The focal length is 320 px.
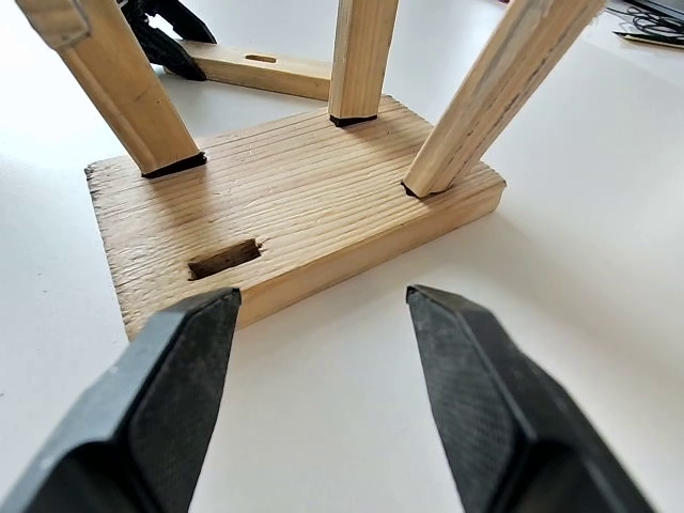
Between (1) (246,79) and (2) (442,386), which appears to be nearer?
(2) (442,386)

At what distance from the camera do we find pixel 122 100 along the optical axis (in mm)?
158

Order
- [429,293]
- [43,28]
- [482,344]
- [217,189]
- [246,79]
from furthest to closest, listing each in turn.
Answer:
[246,79]
[217,189]
[43,28]
[429,293]
[482,344]

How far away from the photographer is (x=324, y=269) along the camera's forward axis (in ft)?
0.526

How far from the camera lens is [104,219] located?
0.540 feet

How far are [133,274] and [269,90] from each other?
235mm

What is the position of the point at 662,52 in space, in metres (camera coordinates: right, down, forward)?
(0.462, -0.315, 0.443)

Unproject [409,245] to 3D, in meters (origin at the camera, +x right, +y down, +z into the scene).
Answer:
(0.043, -0.017, 0.189)

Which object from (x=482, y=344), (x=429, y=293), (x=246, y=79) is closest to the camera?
(x=482, y=344)

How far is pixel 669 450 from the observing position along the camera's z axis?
5.17 inches

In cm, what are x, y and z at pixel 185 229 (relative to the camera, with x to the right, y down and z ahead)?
(-7.5, -2.3, 16.3)

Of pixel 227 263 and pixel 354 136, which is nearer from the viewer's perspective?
pixel 227 263

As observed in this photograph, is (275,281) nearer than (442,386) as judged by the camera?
No

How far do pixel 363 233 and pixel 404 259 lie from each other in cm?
3.8

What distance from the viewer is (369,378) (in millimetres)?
145

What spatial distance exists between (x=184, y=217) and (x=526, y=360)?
0.534ft

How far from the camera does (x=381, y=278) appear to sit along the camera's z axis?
0.180 meters

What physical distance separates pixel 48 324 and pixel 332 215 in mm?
147

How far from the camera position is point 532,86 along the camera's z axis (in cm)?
13.5

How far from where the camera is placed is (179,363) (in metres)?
0.066

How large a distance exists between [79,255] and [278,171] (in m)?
0.120

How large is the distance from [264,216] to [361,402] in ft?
0.339

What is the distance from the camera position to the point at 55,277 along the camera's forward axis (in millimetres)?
170
